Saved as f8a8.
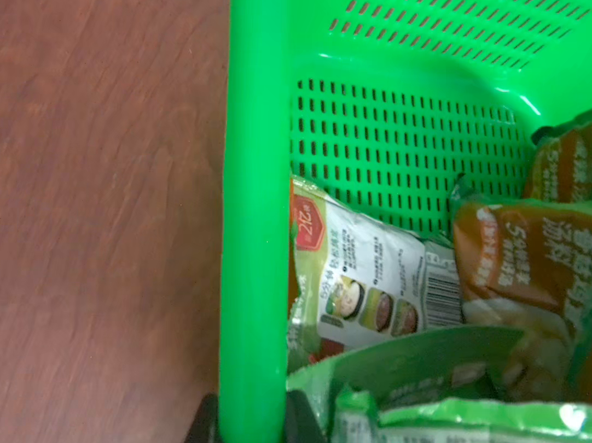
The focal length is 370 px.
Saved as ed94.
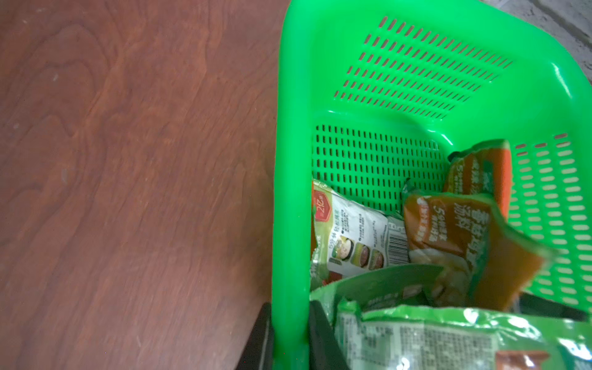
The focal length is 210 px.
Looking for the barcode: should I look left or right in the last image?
right

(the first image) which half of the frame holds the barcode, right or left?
right

